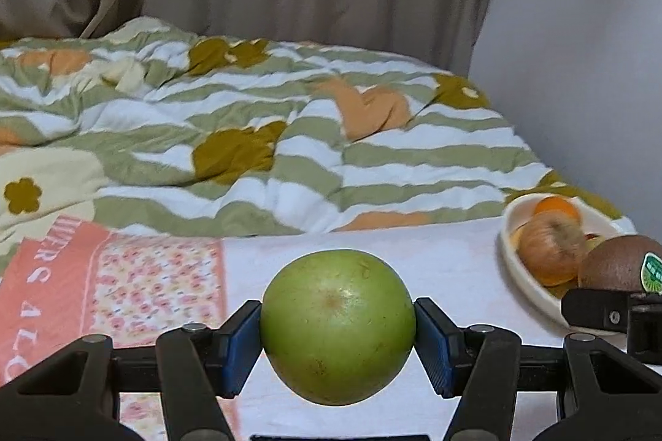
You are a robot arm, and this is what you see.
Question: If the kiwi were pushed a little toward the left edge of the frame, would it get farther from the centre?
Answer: no

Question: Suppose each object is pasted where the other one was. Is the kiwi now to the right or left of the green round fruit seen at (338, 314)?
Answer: left

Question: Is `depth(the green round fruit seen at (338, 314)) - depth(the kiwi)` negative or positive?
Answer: negative

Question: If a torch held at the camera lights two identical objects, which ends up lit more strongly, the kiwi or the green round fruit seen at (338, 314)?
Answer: the green round fruit

